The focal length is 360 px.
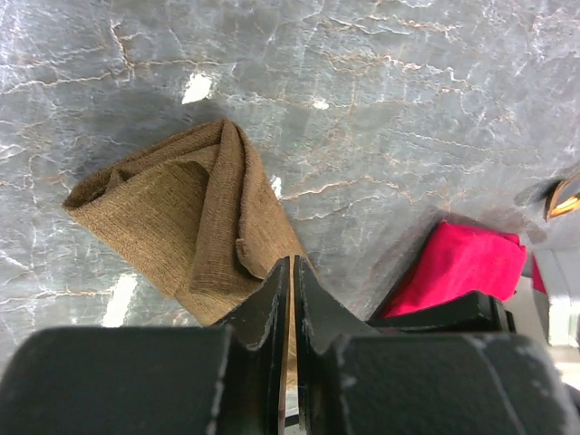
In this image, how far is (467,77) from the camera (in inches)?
9.30

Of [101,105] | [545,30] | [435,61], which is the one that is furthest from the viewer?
[545,30]

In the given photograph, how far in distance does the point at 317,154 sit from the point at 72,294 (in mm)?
153

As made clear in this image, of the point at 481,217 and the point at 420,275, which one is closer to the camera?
the point at 420,275

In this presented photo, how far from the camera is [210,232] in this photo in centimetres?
15.1

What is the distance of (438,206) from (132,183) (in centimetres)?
25.1

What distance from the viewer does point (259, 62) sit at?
163mm

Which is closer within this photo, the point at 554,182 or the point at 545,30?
the point at 545,30

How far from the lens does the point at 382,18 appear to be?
18.1 cm

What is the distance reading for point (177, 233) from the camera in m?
0.175

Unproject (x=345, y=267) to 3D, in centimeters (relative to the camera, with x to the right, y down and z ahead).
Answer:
(4.2, 4.0, 29.3)

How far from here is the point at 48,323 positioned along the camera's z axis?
0.610 ft

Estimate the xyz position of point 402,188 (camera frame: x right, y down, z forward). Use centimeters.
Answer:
(8.2, -2.3, 27.1)

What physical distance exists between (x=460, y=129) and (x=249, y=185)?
0.183 m

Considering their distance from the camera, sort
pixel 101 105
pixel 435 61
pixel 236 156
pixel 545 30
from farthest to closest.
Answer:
pixel 545 30, pixel 435 61, pixel 236 156, pixel 101 105

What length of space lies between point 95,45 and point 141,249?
89 mm

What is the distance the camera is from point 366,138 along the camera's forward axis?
0.730 ft

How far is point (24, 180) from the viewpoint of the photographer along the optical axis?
143 mm

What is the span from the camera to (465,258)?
33.3 cm

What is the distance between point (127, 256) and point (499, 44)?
264 millimetres

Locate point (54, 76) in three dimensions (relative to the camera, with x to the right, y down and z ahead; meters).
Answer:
(-0.088, -0.052, 0.129)

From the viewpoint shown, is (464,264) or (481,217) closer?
(464,264)

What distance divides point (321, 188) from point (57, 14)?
15.4 centimetres
